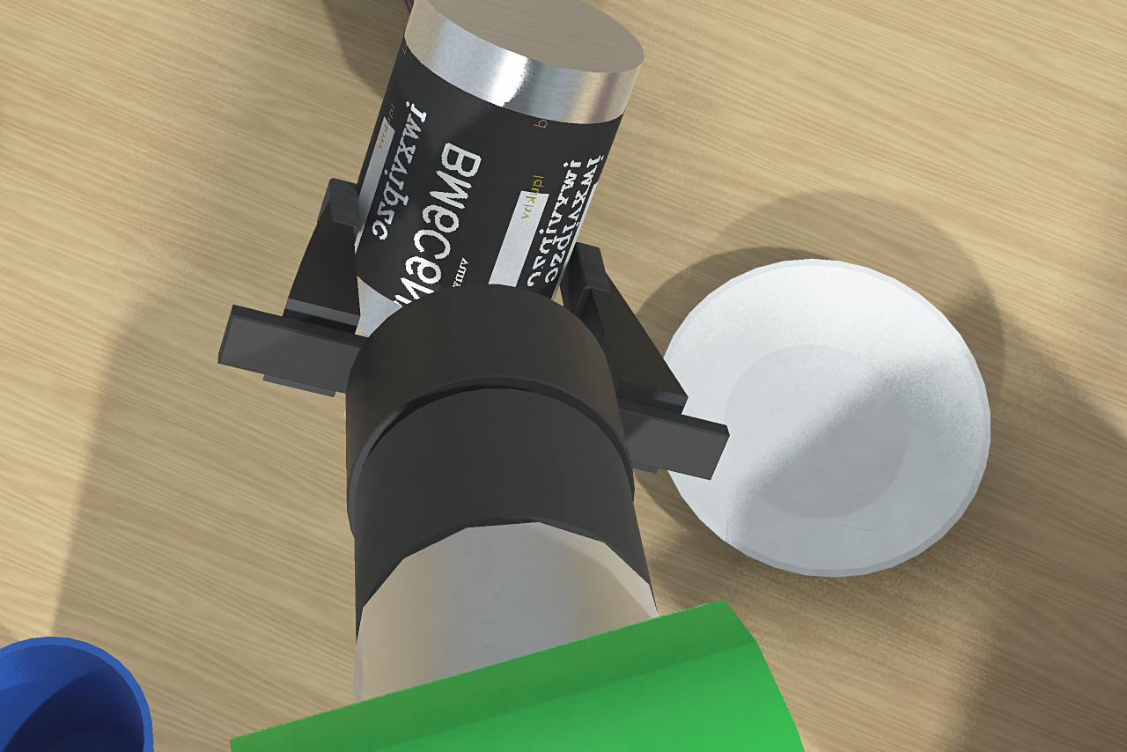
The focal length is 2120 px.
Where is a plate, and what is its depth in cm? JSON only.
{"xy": [831, 416], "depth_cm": 90.2}
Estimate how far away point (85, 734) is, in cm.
83.7
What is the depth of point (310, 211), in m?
0.928
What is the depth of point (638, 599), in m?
0.421
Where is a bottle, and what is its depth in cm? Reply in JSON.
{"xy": [488, 147], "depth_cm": 55.8}
